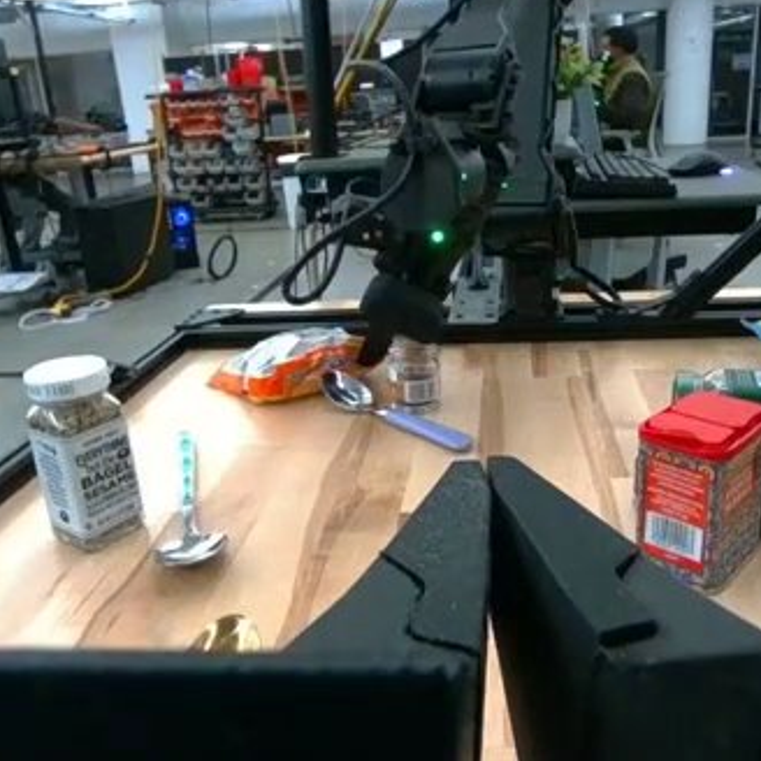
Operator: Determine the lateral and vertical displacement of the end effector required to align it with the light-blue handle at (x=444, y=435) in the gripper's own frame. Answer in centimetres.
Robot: Right: 1 centimetre, then down: 19 centimetres.
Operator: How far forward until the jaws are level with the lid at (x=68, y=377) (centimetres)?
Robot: Approx. 30 centimetres.
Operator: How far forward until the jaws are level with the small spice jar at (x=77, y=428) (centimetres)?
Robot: Approx. 29 centimetres.
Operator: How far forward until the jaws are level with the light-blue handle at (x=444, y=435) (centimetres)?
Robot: Approx. 41 centimetres.
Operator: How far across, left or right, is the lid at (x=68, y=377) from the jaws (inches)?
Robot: Left: 8 inches.
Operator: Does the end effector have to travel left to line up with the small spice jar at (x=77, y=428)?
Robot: Yes.
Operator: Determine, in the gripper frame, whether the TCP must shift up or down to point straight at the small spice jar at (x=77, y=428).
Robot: You'd move down.
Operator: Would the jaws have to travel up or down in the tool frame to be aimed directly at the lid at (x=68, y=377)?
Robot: Go down.
